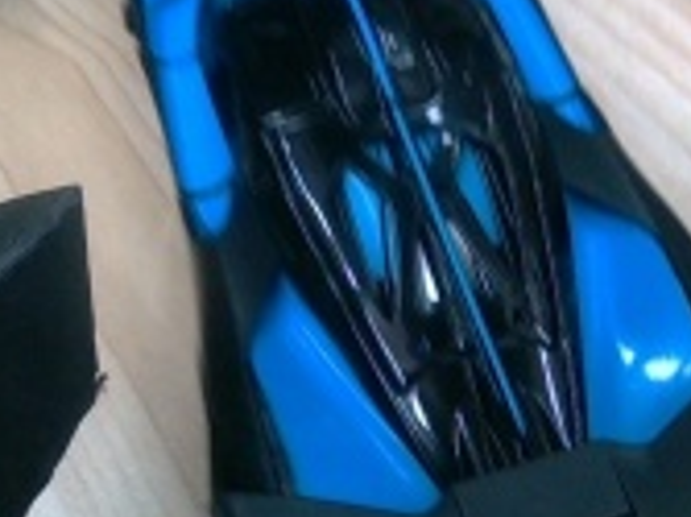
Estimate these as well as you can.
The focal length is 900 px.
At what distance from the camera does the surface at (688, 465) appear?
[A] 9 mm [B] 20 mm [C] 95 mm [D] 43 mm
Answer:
[C]
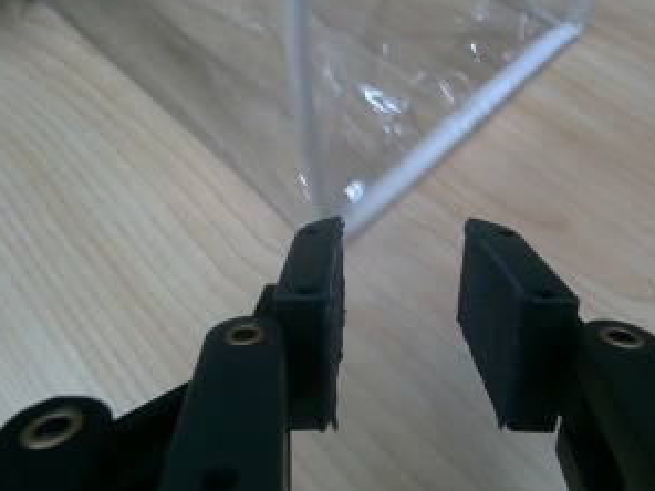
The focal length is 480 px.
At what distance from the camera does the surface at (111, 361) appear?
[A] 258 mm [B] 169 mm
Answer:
[B]
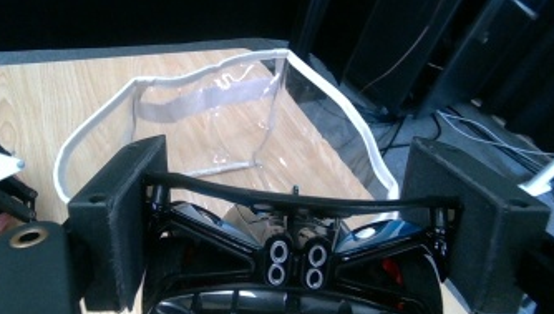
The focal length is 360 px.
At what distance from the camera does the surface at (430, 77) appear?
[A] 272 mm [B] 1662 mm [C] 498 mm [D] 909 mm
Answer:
[B]
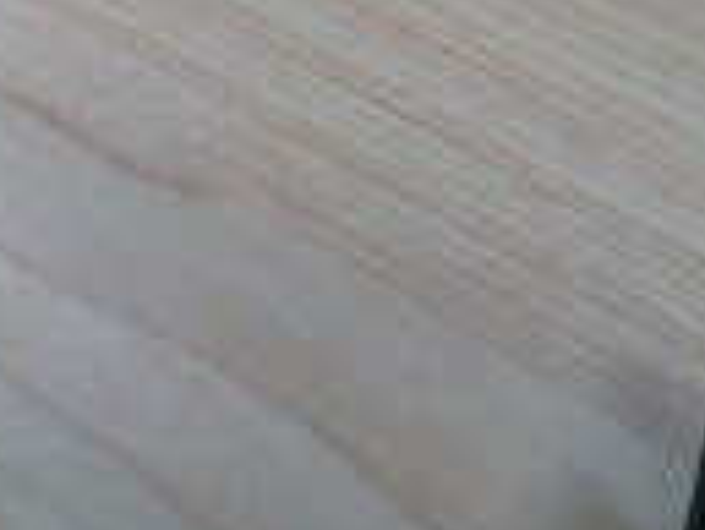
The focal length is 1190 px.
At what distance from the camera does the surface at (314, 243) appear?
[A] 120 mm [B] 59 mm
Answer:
[A]
